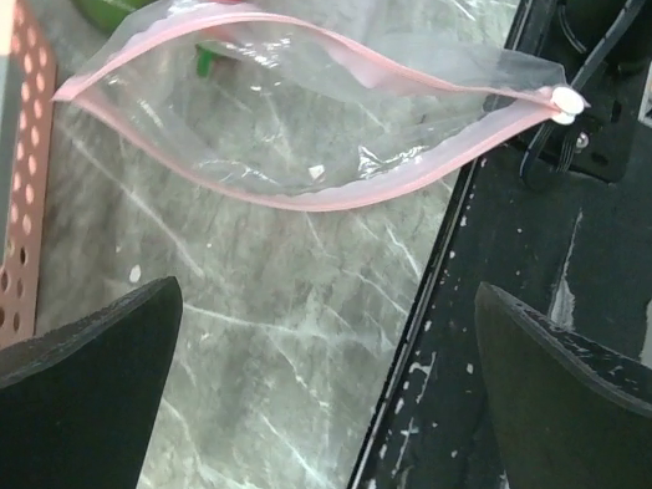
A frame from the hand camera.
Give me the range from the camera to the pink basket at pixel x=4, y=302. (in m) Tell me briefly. The depth of the pink basket at pixel x=4, y=302 is 0.217 meters.
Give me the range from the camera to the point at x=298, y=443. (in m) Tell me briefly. The depth of the point at x=298, y=443 is 0.255 meters.
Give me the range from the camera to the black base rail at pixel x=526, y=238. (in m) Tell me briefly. The depth of the black base rail at pixel x=526, y=238 is 0.291 meters.
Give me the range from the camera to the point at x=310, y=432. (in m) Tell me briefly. The depth of the point at x=310, y=432 is 0.256 meters.
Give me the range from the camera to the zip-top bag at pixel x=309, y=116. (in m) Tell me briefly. The depth of the zip-top bag at pixel x=309, y=116 is 0.301 meters.
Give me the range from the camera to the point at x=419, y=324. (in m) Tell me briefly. The depth of the point at x=419, y=324 is 0.275 meters.
